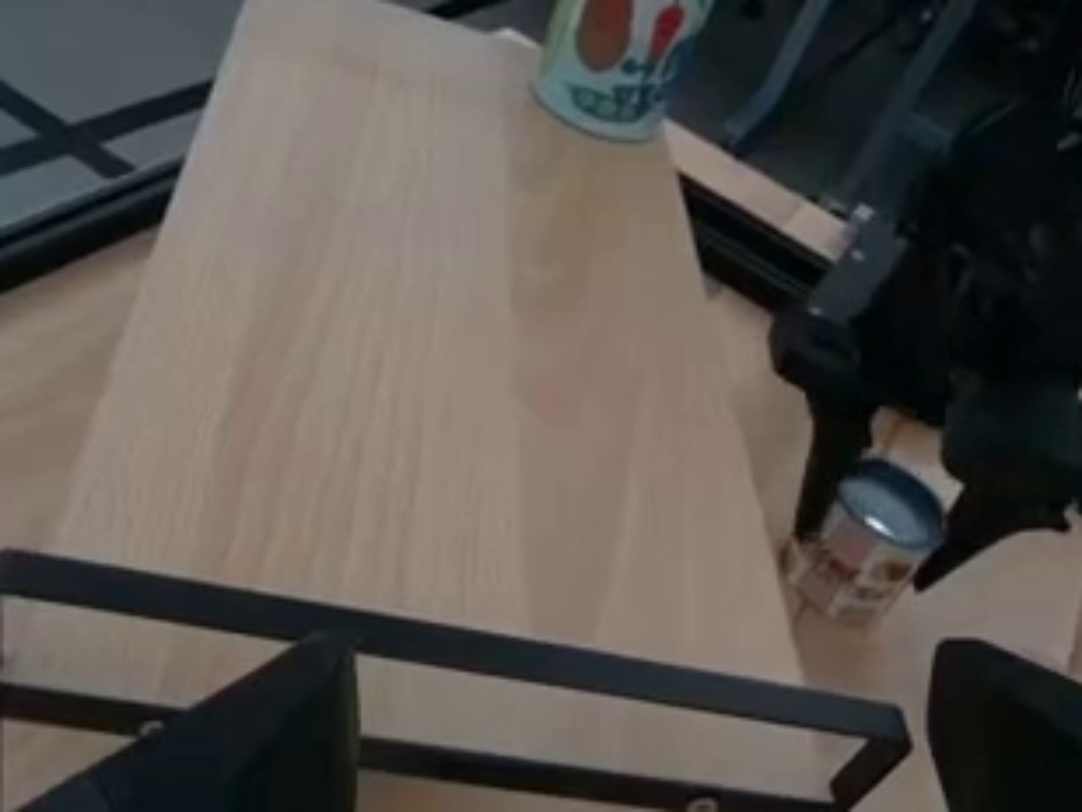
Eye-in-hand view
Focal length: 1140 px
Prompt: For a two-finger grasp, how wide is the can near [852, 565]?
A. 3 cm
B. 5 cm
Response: B

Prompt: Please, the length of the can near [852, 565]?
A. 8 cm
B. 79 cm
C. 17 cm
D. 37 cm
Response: A

